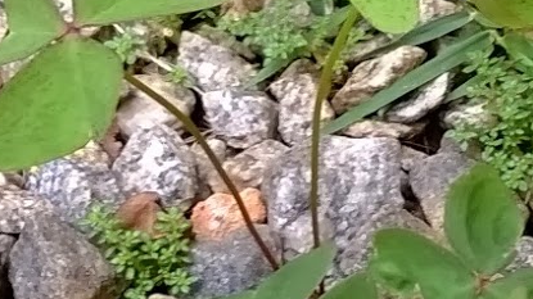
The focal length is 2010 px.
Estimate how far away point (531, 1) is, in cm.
38.7
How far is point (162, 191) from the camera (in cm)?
48.3
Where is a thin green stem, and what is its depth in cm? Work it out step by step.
Pixel: (317, 111)
Opposite edges: (311, 243), (348, 7)
Size in the image = sqrt((348 - 311)^2 + (243 - 7)^2) = 239 px
Actual size: about 4.7 cm
Depth = focal length * actual size / size in the image = 2010 * 4.7 / 239 = 39.5 cm
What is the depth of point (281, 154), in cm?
48.9
